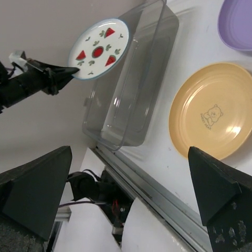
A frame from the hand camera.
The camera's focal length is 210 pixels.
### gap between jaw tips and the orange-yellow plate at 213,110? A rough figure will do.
303 millimeters

